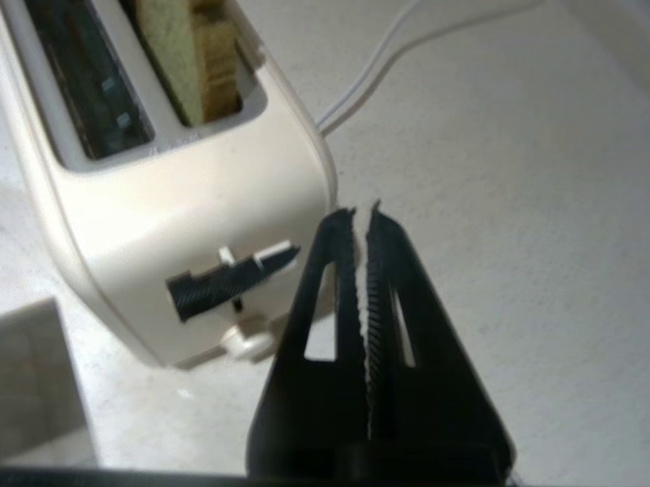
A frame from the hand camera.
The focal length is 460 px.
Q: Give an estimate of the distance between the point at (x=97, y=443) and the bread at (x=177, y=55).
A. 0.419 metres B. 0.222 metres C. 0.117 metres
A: B. 0.222 metres
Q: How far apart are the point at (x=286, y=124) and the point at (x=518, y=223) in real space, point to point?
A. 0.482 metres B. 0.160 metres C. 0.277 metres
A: C. 0.277 metres
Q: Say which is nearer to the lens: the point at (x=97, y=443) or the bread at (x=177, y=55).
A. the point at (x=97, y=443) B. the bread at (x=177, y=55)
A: B. the bread at (x=177, y=55)
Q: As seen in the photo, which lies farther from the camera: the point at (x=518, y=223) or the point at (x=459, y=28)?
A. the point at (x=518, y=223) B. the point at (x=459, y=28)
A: B. the point at (x=459, y=28)
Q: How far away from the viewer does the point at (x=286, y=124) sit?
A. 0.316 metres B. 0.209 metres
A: B. 0.209 metres
